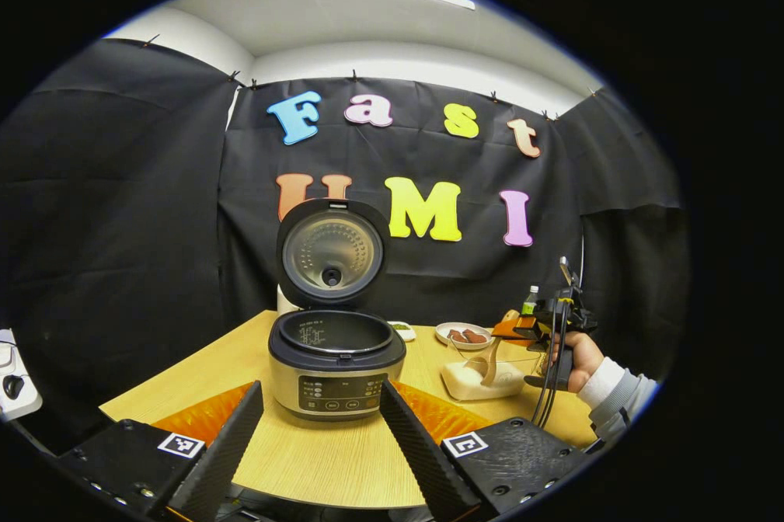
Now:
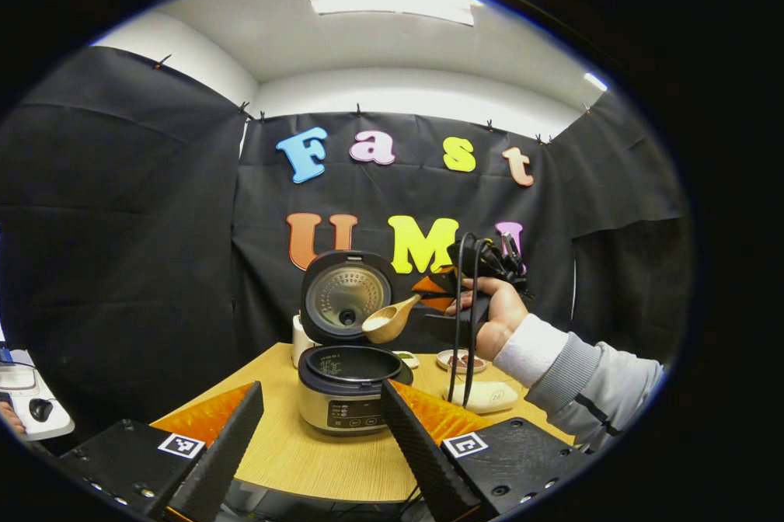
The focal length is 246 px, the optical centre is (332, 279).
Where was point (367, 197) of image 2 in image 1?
[363, 158]
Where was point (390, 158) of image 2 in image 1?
[387, 120]
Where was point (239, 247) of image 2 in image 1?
[226, 210]
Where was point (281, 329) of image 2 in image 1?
[269, 295]
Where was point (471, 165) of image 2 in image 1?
[474, 132]
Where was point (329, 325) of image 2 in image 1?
[310, 286]
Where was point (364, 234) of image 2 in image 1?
[358, 195]
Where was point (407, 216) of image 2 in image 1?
[405, 178]
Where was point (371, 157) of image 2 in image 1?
[366, 119]
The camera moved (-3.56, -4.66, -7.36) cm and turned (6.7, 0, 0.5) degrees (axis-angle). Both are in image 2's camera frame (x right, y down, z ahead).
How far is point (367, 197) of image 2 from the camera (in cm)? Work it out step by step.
Same point in image 1: (363, 158)
Lens distortion: too large to triangulate
Estimated depth ~ 107.1 cm
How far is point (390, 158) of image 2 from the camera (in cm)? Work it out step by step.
Same point in image 1: (387, 120)
Lens distortion: too large to triangulate
Estimated depth ~ 103.4 cm
